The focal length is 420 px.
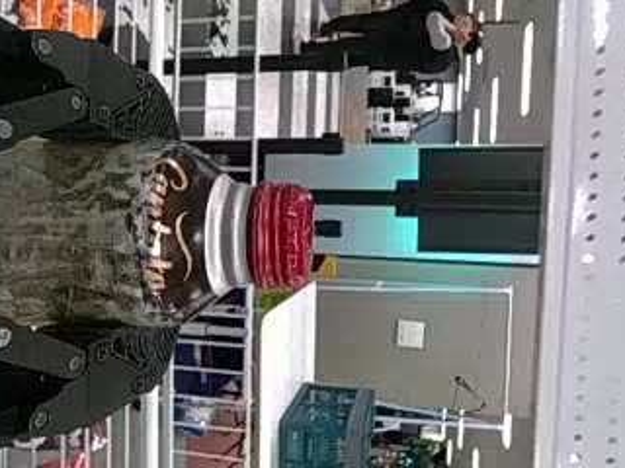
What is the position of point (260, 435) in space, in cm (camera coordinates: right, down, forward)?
(-13.0, 51.3, 107.8)

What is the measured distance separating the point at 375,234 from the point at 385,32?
255.7cm

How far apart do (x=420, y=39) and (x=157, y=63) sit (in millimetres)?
3776

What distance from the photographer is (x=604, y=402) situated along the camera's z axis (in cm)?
31.9

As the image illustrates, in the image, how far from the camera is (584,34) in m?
0.309

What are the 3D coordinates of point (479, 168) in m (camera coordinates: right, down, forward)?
(0.524, -0.205, 1.299)

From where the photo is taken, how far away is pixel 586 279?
317mm

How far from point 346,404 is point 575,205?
1147mm

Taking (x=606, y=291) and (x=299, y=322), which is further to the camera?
(x=299, y=322)

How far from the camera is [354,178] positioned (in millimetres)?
2084

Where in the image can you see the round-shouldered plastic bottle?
(65, 231)

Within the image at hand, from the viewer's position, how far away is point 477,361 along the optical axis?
188.2 centimetres

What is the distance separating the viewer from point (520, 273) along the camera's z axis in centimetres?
186.8

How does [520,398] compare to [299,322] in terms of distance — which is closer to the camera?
[299,322]

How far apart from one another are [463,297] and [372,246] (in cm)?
48.9

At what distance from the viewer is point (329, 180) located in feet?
6.969

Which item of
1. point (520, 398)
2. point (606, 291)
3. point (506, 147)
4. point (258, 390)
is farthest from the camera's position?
point (520, 398)

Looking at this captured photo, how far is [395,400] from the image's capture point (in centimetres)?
200.9
